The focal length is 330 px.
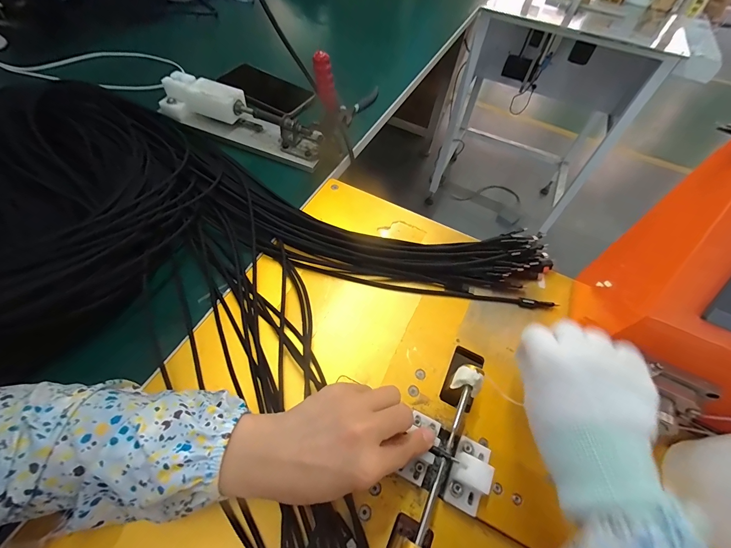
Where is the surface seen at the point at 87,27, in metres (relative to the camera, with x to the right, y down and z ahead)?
(-0.574, -0.510, 0.681)

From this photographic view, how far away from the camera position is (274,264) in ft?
1.226

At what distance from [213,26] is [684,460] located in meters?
1.024

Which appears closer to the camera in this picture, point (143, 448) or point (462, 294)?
point (143, 448)

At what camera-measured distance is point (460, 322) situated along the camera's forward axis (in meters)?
0.355

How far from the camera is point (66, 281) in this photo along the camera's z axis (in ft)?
0.899

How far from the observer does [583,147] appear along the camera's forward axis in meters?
1.342

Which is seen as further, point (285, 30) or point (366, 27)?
point (366, 27)

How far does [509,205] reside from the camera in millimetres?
1640

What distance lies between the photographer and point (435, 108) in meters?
1.505

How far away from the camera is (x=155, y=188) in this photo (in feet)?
1.202

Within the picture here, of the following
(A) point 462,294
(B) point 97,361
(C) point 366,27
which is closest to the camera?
(B) point 97,361

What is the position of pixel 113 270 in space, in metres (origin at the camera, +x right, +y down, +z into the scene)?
(-0.230, -0.004, 0.300)

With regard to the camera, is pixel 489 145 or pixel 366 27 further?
pixel 489 145

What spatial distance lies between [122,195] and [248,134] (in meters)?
0.202

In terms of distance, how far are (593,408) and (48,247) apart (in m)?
0.434

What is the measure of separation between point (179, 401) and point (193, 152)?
13.08 inches

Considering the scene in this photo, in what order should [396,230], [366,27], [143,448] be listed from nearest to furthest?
[143,448] < [396,230] < [366,27]

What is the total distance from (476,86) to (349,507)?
1.568m

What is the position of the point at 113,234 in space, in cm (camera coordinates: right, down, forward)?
(-23.3, -3.6, 30.5)

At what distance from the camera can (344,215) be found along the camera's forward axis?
1.390 ft

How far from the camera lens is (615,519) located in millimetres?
174

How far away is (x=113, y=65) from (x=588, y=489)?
85.9 centimetres
